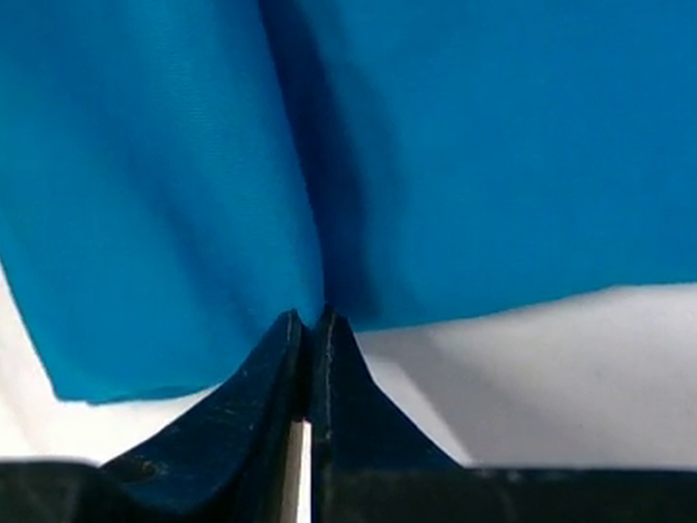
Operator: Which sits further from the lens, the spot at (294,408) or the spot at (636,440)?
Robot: the spot at (636,440)
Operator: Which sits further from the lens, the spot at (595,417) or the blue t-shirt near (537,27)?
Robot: the spot at (595,417)
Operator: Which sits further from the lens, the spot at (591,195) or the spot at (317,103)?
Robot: the spot at (317,103)
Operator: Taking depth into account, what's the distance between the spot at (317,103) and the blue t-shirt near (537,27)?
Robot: 4cm
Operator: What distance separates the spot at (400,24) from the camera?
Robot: 13cm
